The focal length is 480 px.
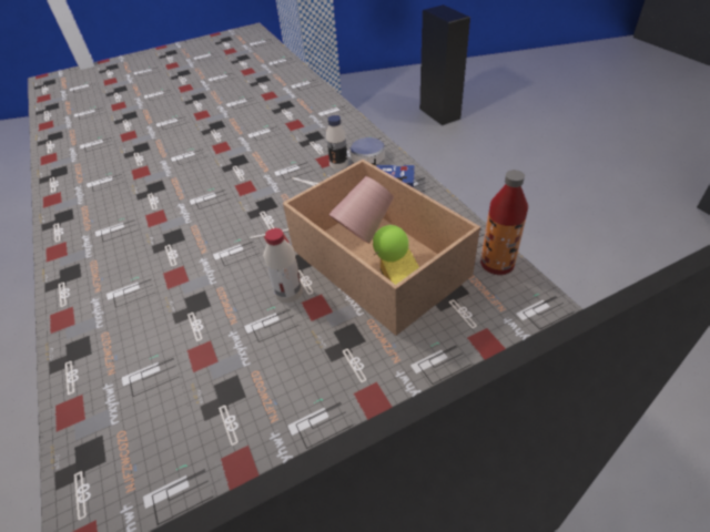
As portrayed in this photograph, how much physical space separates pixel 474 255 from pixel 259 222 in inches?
18.56

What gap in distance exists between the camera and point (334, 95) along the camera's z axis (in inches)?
57.00

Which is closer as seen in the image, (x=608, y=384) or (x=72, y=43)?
(x=608, y=384)

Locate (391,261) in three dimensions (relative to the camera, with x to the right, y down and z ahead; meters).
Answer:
(0.064, -0.009, 0.852)

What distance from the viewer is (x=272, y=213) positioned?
107.0 cm

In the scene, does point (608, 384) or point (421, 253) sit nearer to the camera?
point (608, 384)

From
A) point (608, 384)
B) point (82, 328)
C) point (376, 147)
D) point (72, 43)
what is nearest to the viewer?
point (608, 384)

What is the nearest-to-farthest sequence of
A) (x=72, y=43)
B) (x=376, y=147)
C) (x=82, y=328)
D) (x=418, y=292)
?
(x=418, y=292)
(x=82, y=328)
(x=376, y=147)
(x=72, y=43)

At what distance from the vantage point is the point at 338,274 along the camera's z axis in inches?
34.04

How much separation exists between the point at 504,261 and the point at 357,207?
0.926 ft

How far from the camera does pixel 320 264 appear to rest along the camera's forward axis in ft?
2.983

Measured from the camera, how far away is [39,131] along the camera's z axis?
4.651ft

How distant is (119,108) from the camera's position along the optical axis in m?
1.489

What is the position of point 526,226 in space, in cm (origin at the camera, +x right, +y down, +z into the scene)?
(73.3, -16.8, 205.7)

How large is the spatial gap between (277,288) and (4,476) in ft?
4.042

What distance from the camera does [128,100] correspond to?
152.4 cm

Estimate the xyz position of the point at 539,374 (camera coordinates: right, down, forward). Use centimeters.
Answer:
(17.2, 10.1, 44.8)

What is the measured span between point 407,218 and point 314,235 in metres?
0.206

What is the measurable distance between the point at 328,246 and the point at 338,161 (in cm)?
38.8

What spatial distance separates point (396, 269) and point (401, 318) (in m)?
0.106

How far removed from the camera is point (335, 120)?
1.095 metres

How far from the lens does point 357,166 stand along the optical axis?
38.35 inches

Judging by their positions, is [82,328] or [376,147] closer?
[82,328]
